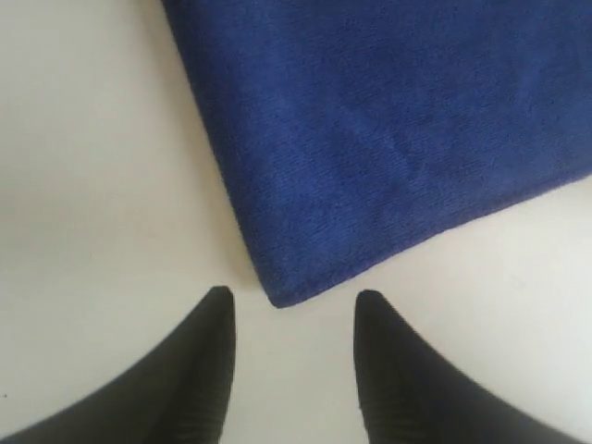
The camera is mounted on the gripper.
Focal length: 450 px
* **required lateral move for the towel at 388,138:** right
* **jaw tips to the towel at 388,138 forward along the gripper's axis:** 62 millimetres
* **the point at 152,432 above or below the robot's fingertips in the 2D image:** below
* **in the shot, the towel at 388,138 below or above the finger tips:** above
